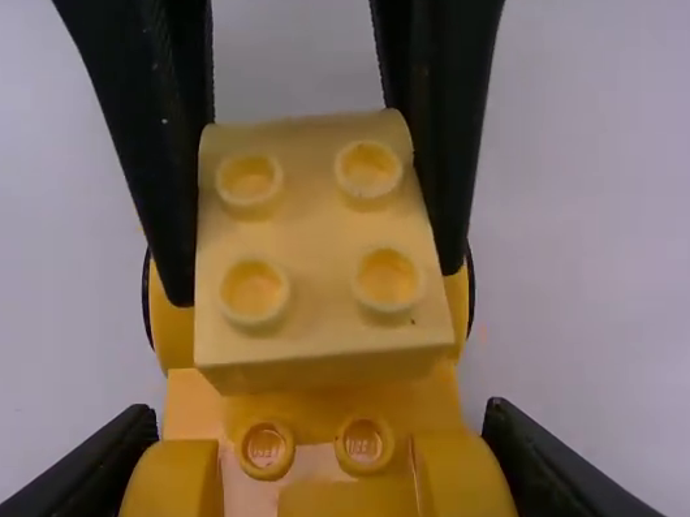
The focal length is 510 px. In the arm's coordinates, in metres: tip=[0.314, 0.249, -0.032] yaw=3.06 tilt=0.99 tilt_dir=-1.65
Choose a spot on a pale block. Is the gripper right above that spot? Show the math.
Pale block: at (319, 238)
Where the gripper would land: (317, 431)
Gap right in the image ≈ 0.000 m
Gap up in the image ≈ 0.019 m
Image right, in the arm's axes = (cos(yaw), sin(yaw)) = (cos(3.06), sin(3.06)) = (-0.997, 0.082)
Image up, in the arm's axes = (-sin(yaw), cos(yaw)) = (-0.082, -0.997)
Move = gap right × image right + gap up × image up = 0.000 × (-0.997, 0.082) + 0.019 × (-0.082, -0.997) = (-0.002, -0.019) m
New position = tip + move = (0.314, 0.249) + (-0.002, -0.019) = (0.312, 0.230) m
Length of the move = √((-0.002)² + (-0.019)²) = 0.019 m
Lined up (within 0.02 m)? 0.019 < 0.02, so yes
